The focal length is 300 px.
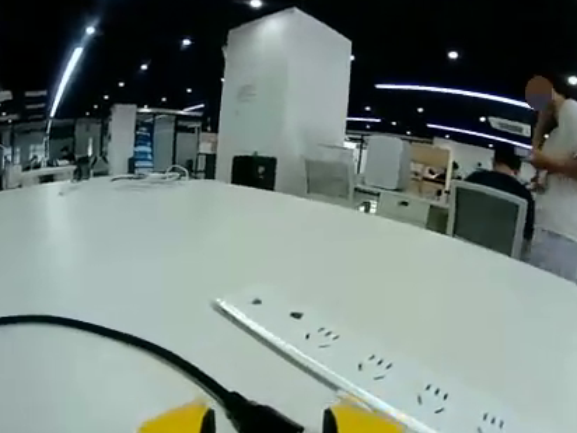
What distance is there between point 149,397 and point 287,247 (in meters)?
0.296

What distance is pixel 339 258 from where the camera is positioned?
37.6 centimetres

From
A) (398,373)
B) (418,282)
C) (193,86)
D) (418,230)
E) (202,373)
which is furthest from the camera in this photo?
(193,86)

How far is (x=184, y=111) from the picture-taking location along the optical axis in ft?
17.922

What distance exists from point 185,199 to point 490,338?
0.689 m

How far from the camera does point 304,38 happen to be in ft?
8.352

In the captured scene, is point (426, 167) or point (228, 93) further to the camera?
point (228, 93)

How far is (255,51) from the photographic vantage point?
8.955 feet

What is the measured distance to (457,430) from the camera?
0.107 m

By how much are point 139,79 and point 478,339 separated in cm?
582.3

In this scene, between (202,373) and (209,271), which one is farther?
(209,271)

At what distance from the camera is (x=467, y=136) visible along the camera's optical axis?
532.2 cm

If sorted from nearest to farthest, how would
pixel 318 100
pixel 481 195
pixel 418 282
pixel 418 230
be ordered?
pixel 418 282 < pixel 418 230 < pixel 481 195 < pixel 318 100

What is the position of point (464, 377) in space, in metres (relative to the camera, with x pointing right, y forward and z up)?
(0.123, 0.153, -0.102)

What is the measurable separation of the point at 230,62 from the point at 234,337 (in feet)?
11.188

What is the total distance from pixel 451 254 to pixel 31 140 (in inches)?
281.31

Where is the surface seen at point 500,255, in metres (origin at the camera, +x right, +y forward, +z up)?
(0.480, 0.538, -0.065)

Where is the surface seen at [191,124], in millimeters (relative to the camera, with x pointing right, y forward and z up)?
(-1893, 5520, 1911)

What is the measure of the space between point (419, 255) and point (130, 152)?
6.560 metres

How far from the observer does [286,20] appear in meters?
2.443

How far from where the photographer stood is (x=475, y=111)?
4636mm

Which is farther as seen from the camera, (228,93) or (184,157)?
(184,157)

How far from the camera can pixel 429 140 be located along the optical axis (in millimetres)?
5601
